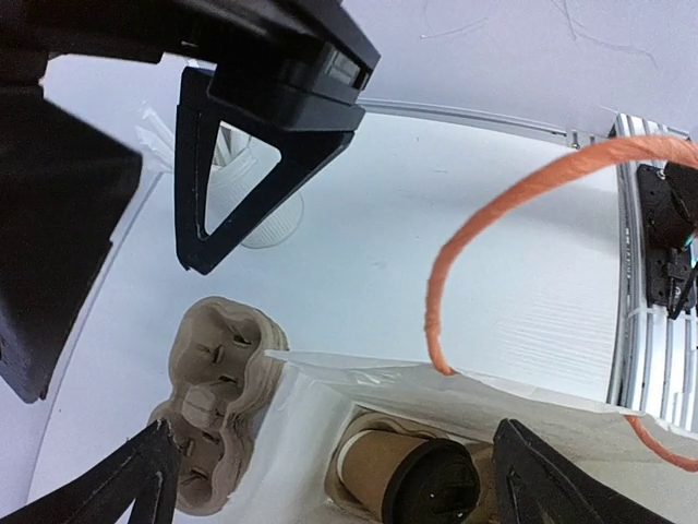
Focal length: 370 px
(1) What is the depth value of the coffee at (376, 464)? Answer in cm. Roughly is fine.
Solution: The camera is 25 centimeters from the coffee at (376, 464).
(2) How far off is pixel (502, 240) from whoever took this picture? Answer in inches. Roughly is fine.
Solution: Roughly 16 inches.
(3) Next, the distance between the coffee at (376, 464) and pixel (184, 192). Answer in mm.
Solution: Around 236 millimeters.
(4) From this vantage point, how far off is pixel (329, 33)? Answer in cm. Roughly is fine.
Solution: 6 centimeters.
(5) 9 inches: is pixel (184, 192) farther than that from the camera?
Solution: nope
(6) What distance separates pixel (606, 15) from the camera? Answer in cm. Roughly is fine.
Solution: Its depth is about 30 centimeters.
